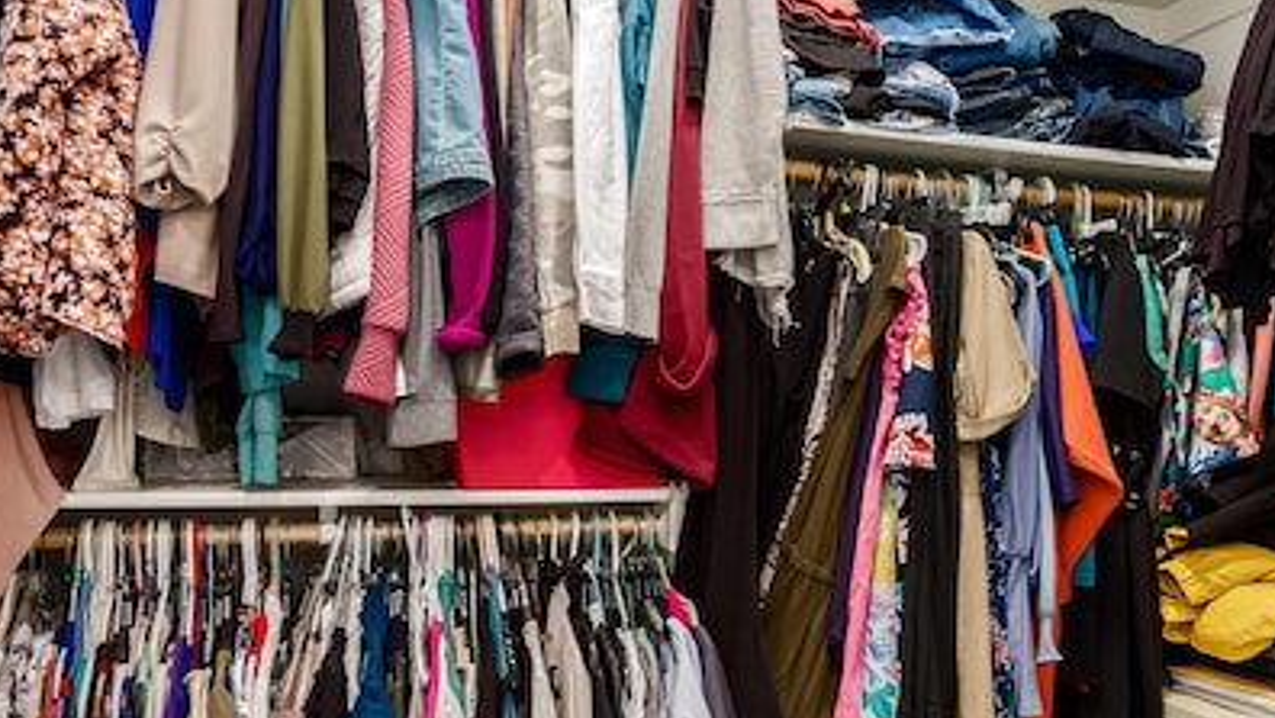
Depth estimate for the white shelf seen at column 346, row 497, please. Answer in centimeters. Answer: 179.0
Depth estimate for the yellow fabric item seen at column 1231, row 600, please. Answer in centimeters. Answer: 199.7
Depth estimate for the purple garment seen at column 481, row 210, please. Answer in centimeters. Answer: 164.7
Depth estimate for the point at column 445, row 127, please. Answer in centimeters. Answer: 160.1
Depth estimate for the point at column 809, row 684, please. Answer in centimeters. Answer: 194.2
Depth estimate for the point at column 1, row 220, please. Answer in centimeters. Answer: 143.6
